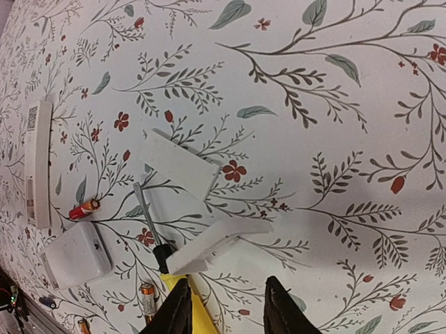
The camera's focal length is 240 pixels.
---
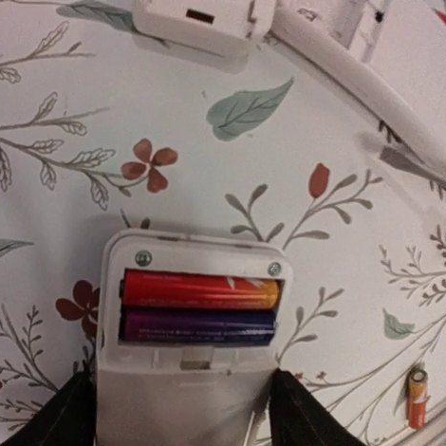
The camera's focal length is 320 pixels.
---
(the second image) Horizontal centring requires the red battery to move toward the right.
